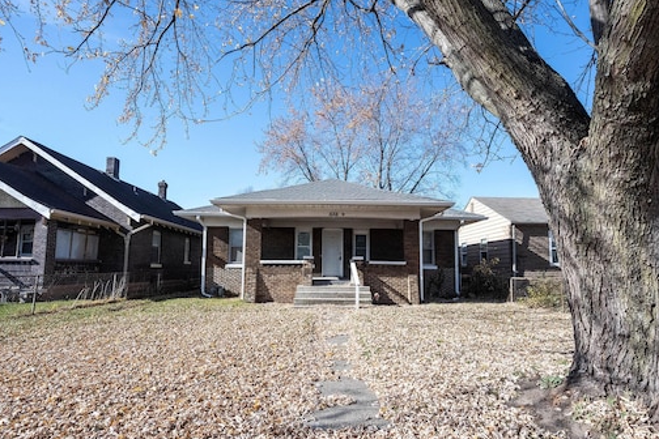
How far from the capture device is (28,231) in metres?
14.4

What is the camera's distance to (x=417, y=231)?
1291 centimetres

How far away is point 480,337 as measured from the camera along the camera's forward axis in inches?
254

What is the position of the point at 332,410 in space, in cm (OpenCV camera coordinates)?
(3, 181, 355)

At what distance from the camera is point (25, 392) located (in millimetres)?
4106

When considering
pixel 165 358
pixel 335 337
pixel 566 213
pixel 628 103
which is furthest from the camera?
pixel 335 337

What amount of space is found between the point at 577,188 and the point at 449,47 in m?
1.71

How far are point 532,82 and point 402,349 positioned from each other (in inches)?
158

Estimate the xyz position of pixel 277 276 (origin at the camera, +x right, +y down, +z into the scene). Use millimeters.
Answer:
(-1711, 1924, 12875)

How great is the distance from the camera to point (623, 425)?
2686 millimetres

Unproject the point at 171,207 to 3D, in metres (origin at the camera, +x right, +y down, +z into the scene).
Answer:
(-9.96, -0.71, 24.92)

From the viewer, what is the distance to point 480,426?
2.96m

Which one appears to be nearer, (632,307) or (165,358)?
(632,307)

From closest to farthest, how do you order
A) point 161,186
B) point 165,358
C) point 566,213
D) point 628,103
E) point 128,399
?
point 628,103, point 566,213, point 128,399, point 165,358, point 161,186

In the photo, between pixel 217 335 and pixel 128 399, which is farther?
pixel 217 335

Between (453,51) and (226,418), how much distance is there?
3.82 metres

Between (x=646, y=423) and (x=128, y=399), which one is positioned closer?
(x=646, y=423)

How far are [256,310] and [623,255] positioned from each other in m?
9.31

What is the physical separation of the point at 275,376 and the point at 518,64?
4.02 m

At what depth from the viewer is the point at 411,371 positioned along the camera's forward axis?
4.51 metres

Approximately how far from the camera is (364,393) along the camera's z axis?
13.3 feet

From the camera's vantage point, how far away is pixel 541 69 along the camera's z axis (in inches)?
123

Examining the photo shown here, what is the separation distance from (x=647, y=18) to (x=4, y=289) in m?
16.8
